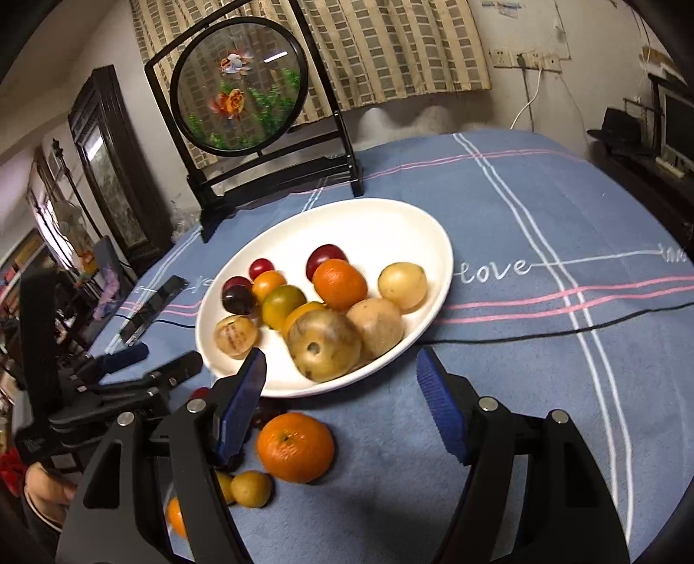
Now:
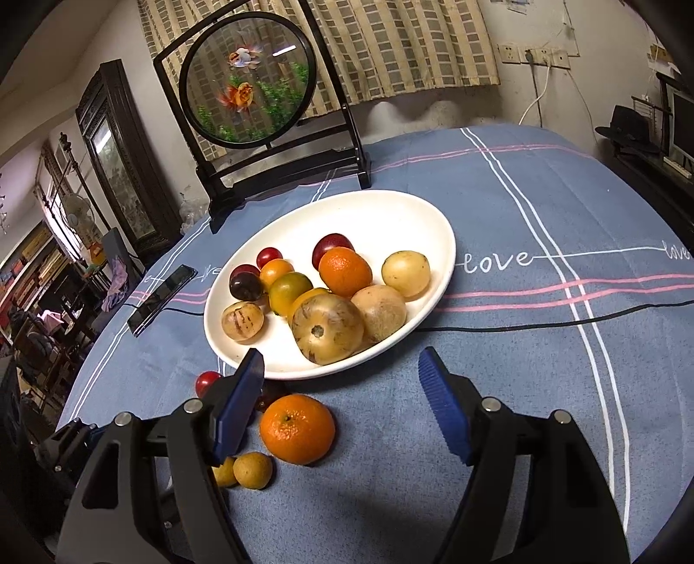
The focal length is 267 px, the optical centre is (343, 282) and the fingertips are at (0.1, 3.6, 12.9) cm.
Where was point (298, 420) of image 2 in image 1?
[296, 440]
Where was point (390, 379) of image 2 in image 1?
[388, 395]
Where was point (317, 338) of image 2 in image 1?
[314, 355]
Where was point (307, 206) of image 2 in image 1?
[299, 216]
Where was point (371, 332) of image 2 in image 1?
[369, 348]
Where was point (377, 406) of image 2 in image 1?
[376, 423]
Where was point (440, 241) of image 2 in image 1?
[436, 251]
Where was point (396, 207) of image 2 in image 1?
[390, 216]
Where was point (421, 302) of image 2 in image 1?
[419, 314]
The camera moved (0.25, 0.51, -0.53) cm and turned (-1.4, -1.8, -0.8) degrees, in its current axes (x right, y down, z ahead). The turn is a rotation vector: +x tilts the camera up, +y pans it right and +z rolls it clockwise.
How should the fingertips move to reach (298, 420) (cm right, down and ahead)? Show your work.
In image 1: (296, 440)
Lens distortion: too large to triangulate
Depth by eye ≈ 13.4 cm
Right of the camera ≈ -2.6 cm
Down from the camera ≈ 7.7 cm
Offset = (right, down, depth) − fingertips = (-2.6, 7.7, 13.4) − (0.1, 3.6, 12.9) = (-2.7, 4.1, 0.5) cm
Would the fingertips close on that exact spot? no
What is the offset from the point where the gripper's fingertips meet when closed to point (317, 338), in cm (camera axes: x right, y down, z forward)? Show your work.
In image 1: (314, 355)
Lens distortion: small
With the camera's turn undone = (314, 355) rotated by (1.4, 1.8, 0.8) degrees = (322, 347)
Disparity in y = 347 − 338 = 9 px, too small to triangulate
Depth by eye ≈ 15.6 cm
Right of the camera = (x − centre x) × depth / focal length = (317 − 343) × 15.6 / 267 = -1.5 cm
Down from the camera = (y − centre y) × depth / focal length = (338 − 282) × 15.6 / 267 = 3.3 cm
Offset = (right, down, depth) − fingertips = (-1.5, 3.3, 15.6) − (0.1, 3.6, 12.9) = (-1.6, -0.3, 2.7) cm
Would the fingertips close on that exact spot? no
